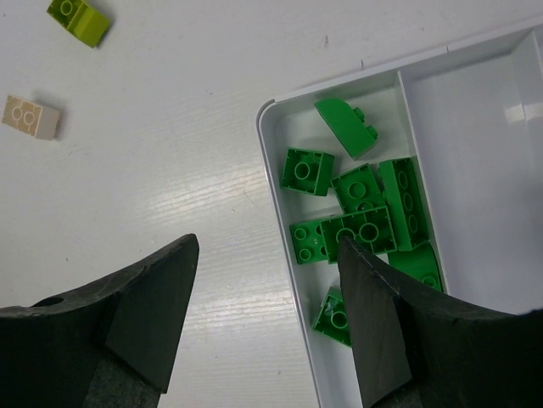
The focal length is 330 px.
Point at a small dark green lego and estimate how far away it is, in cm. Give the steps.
Pixel: (308, 167)
Endpoints: (284, 166), (330, 176)
Size in the image = √((330 - 284)² + (176 - 166)²) = 47 px
Real size ≈ 3.6 cm
Depth = focal length × real size / size in the image = 330 × 3.6 / 47 = 25.3 cm
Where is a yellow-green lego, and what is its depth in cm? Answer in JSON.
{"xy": [83, 21], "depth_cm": 30.1}
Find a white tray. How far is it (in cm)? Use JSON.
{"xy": [456, 106], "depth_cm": 24.2}
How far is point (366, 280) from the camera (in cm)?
9.7
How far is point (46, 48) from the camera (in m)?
0.337
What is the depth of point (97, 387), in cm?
7.2
